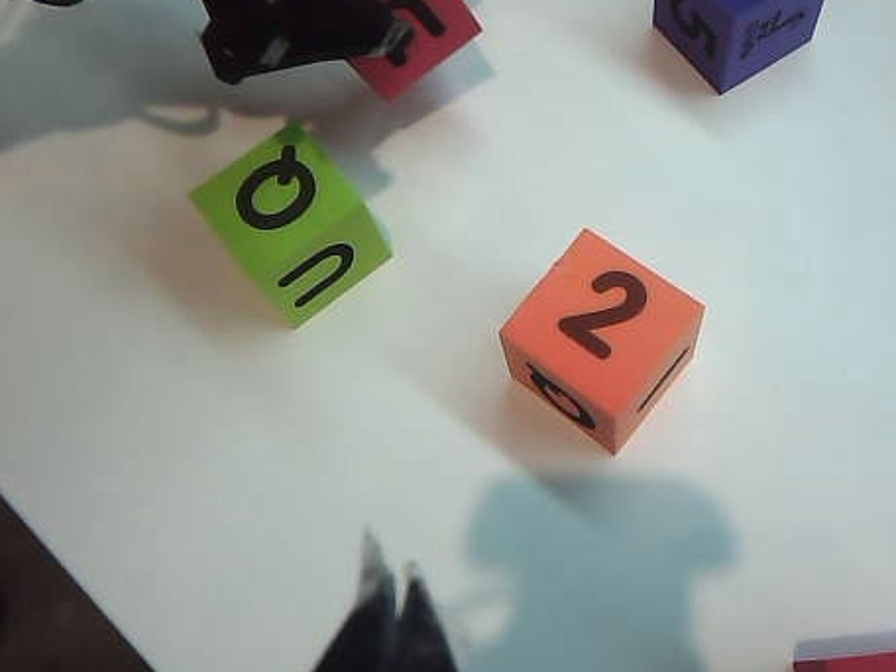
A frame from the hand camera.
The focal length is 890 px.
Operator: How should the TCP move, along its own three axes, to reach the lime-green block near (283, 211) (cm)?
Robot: 7.1 centimeters to the left, 8.2 centimeters down, 23.3 centimeters forward
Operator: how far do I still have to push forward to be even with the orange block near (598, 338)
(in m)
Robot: Roughly 0.180 meters
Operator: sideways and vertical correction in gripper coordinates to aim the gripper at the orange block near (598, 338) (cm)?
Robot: 4.5 centimeters to the right, 10.0 centimeters down
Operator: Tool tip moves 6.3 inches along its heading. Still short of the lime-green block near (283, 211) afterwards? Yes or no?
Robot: Yes
